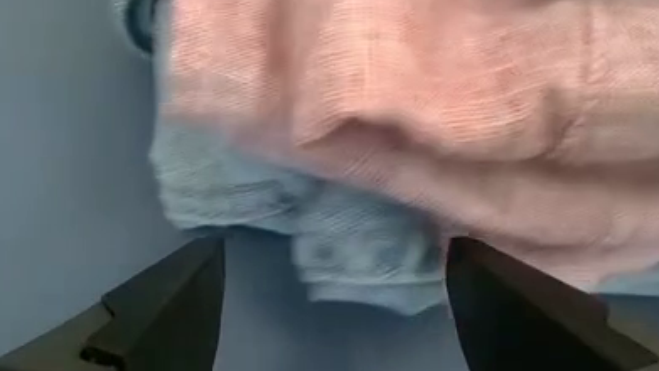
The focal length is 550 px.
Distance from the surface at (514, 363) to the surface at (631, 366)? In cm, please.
Roughly 2.2 cm in a straight line.

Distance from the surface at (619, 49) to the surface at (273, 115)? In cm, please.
Roughly 5.7 cm in a straight line.

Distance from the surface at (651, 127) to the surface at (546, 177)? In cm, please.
Roughly 2.0 cm in a straight line.

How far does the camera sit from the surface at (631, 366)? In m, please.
Somewhere near 0.063 m.

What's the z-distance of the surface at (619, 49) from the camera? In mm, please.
Maybe 89 mm.

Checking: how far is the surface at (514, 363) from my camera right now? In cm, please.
Its depth is about 8.4 cm.

